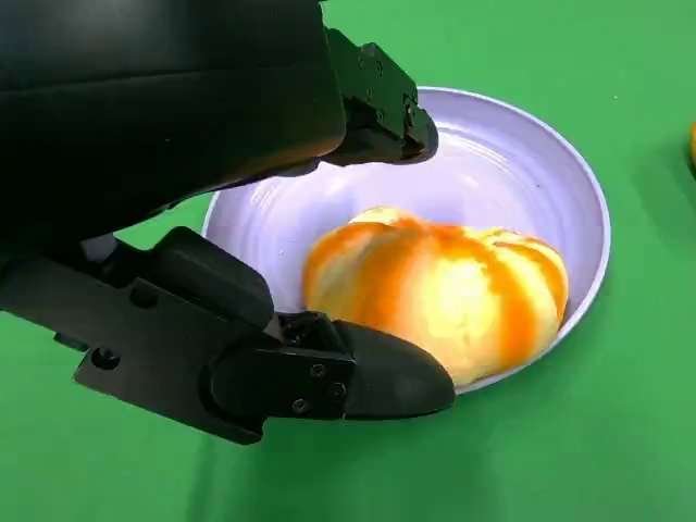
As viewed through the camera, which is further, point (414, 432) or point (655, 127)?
point (655, 127)

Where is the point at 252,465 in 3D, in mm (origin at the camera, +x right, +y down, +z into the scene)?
(-41, 83, 172)

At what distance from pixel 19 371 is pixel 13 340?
0.074 ft

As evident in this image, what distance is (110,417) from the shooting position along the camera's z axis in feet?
0.642

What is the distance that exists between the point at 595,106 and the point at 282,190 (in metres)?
0.202

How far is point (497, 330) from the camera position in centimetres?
15.2

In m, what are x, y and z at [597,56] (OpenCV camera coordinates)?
(0.170, -0.145, 0.296)

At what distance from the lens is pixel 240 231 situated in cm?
23.9

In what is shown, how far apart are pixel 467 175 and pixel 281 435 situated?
0.171 m

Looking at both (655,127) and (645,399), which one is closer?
(645,399)

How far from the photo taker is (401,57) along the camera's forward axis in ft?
1.118

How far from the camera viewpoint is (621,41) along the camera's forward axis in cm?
30.2

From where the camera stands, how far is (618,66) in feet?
0.935

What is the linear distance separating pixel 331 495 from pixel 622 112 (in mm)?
267

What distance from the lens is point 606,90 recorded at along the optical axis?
0.892ft

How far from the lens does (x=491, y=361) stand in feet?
0.504

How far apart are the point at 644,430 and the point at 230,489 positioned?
0.159 metres

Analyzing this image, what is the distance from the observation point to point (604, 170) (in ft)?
0.764

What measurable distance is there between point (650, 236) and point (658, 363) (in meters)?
0.067

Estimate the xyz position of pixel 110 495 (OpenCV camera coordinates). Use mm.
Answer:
(-100, 96, 174)

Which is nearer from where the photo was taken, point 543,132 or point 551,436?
point 551,436
